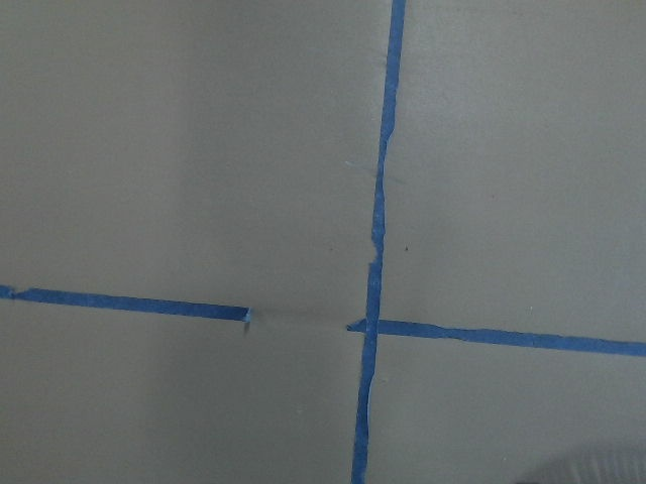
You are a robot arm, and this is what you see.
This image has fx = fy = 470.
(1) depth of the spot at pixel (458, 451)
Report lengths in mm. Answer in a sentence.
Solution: Measured from the camera, the spot at pixel (458, 451) is 324 mm away.
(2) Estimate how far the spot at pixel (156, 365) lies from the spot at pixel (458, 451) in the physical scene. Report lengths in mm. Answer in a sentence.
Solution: The estimated distance from the spot at pixel (156, 365) to the spot at pixel (458, 451) is 223 mm.
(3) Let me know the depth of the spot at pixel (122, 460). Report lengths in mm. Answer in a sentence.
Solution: The distance between the lens and the spot at pixel (122, 460) is 334 mm.
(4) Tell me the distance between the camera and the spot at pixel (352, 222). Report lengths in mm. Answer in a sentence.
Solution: The camera sees the spot at pixel (352, 222) at a depth of 343 mm.
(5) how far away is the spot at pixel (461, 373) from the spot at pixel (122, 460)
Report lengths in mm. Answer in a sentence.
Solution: The 3D distance between the spot at pixel (122, 460) and the spot at pixel (461, 373) comes to 250 mm.
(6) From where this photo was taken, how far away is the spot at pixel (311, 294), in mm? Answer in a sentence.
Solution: The depth of the spot at pixel (311, 294) is 339 mm.
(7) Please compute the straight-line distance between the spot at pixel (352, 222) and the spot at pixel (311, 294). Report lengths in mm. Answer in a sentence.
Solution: A string stretched from the spot at pixel (352, 222) to the spot at pixel (311, 294) would measure 61 mm.
